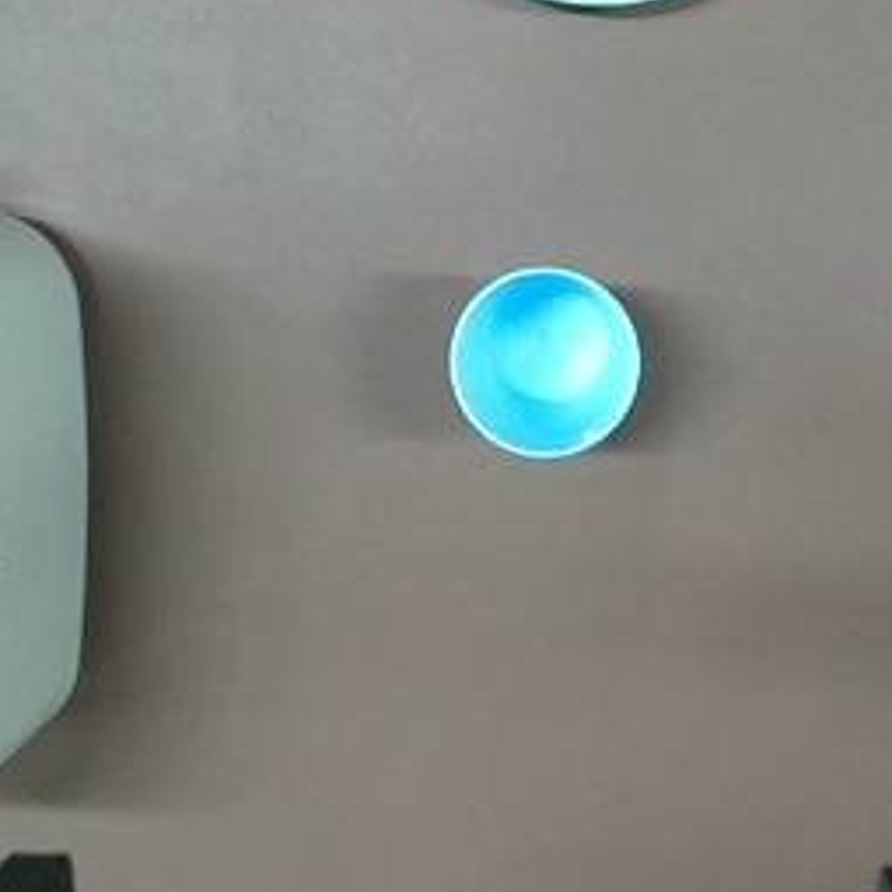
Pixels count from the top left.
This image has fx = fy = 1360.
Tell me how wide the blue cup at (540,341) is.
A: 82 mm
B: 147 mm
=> A
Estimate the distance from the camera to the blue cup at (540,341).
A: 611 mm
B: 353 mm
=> A
